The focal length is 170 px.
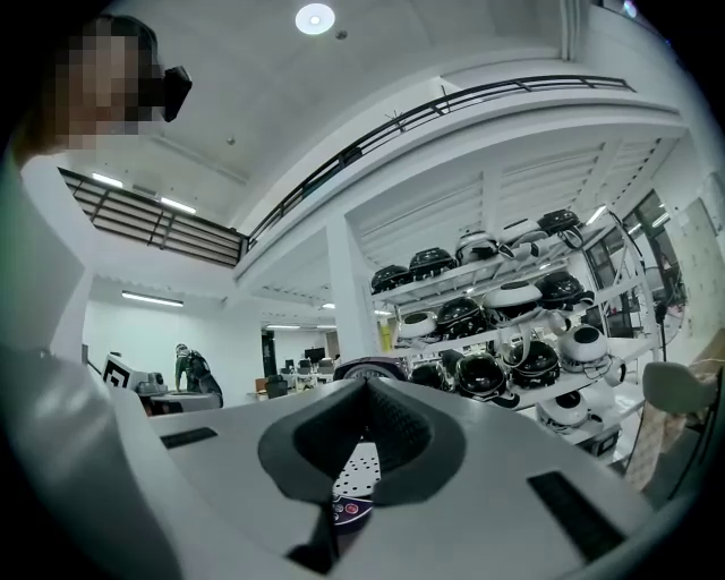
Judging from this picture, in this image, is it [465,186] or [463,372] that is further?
[465,186]

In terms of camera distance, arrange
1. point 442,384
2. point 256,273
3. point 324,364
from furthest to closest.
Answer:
point 324,364 → point 256,273 → point 442,384

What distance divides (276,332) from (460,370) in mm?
6473

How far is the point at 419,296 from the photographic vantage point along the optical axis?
5.250 feet

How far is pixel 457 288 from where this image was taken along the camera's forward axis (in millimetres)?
1516

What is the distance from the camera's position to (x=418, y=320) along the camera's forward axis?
1.191 m

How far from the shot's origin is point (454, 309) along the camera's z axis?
3.392 ft

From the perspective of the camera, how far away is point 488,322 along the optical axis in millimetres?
958

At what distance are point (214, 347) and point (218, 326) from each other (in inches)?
18.80

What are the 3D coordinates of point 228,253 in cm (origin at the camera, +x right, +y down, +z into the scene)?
(-270.6, -82.4, 271.8)

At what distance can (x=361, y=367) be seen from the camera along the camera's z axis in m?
0.527

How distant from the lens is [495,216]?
1.850 meters

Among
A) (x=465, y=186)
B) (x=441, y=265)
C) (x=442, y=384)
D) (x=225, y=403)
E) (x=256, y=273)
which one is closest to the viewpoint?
(x=441, y=265)

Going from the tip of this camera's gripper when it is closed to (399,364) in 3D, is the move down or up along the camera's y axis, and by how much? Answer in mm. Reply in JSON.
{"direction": "down", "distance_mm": 146}

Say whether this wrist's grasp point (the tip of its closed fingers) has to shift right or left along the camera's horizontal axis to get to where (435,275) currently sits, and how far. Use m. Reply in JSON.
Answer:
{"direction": "right", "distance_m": 0.446}

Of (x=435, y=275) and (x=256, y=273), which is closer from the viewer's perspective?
(x=435, y=275)

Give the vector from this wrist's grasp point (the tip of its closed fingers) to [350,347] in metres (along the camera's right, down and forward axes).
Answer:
(-0.116, 0.315, 1.077)

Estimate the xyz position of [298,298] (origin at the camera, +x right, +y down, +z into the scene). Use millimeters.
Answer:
(-1681, 71, 3957)

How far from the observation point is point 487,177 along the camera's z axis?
1381mm

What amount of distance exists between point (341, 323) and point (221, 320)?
3.840 m

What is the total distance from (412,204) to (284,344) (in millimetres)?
6421

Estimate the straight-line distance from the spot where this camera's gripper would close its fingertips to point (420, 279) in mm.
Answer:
1071

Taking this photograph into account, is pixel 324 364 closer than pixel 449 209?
No

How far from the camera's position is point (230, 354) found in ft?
10.626

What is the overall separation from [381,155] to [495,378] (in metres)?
1.914

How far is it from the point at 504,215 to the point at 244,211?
577.6 centimetres

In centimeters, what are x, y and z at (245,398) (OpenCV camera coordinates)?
(-288.7, 241.6, 314.8)
